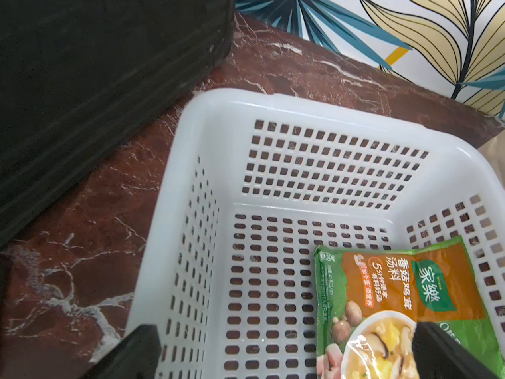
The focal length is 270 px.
Given the white basket near (290, 173) and the black case near (58, 40), the object more distant from the gripper's fingertips is the black case.
To line up with the green packet near (383, 291), the gripper should sidestep right.
the depth move for the green packet near (383, 291) to reach the black case near (58, 40), relative to the camera, is closer
the on-screen vertical direction for getting the white basket near (290, 173) to the green packet near (383, 291) is down
